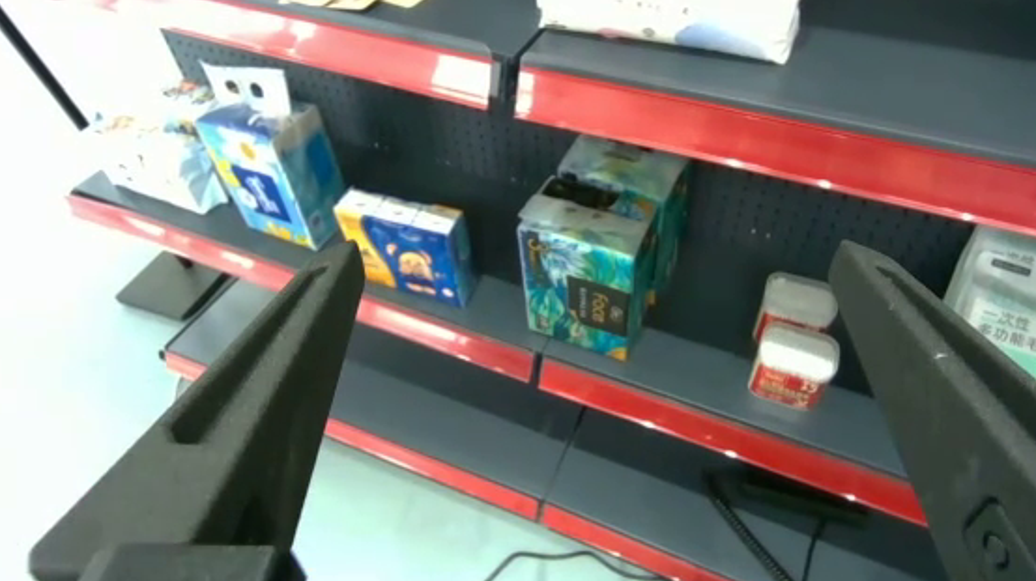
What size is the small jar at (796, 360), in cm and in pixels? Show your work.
Physical size ~ 8.9 cm
Edge pixels: (783, 404), (806, 329)
Apparent size = sqrt((806 - 783)**2 + (404 - 329)**2) = 78 px
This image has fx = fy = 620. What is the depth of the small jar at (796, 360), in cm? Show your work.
Distance from the camera = focal length * physical size / apparent size = 620 * 8.9 / 78 = 70.7 cm
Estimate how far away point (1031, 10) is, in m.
0.502
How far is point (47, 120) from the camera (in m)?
1.684
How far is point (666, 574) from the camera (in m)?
0.943
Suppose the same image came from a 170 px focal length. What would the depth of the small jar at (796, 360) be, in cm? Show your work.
Distance from the camera = focal length * physical size / apparent size = 170 * 8.9 / 78 = 19.4 cm
